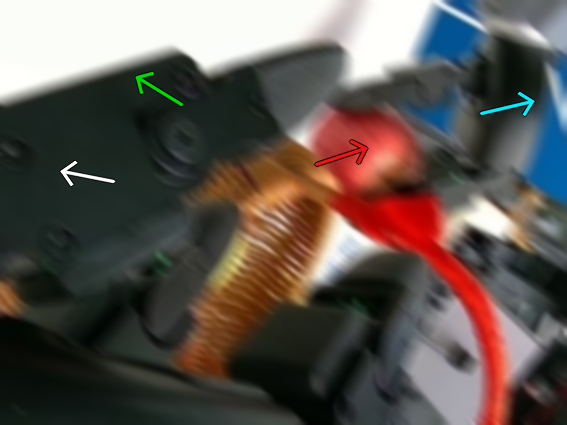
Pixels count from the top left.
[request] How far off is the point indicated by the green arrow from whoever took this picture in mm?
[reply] about 85 mm
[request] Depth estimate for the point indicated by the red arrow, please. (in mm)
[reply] about 401 mm
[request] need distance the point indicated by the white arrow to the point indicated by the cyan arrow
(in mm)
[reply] about 342 mm
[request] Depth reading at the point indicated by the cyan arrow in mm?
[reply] about 367 mm
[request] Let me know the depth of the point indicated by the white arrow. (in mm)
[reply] about 78 mm
